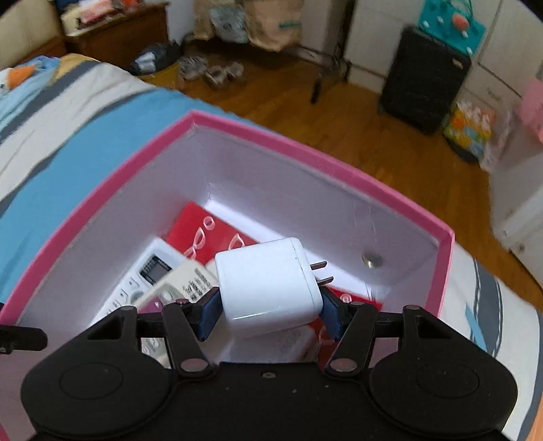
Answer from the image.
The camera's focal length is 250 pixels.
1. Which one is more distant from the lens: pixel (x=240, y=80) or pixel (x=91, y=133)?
Pixel (x=240, y=80)
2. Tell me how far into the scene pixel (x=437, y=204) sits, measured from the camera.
86.5 cm
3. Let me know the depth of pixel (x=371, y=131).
102.8 cm
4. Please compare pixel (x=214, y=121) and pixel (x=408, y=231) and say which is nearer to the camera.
Pixel (x=408, y=231)
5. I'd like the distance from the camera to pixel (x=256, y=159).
19.1 cm
